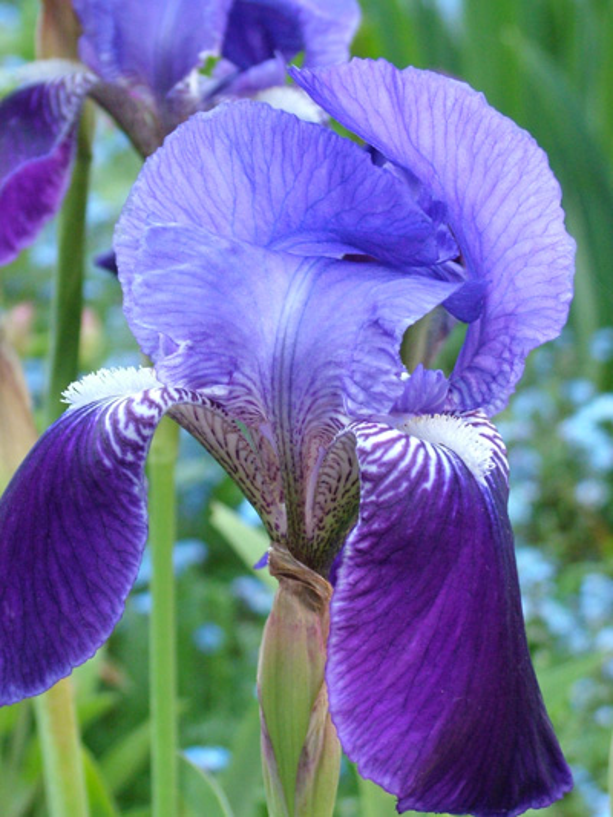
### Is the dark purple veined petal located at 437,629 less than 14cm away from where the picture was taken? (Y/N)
N

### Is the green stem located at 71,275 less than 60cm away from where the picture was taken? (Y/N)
Y

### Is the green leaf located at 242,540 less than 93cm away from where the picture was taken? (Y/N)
Y

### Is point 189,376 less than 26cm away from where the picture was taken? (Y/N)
N

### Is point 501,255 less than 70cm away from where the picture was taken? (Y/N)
Y

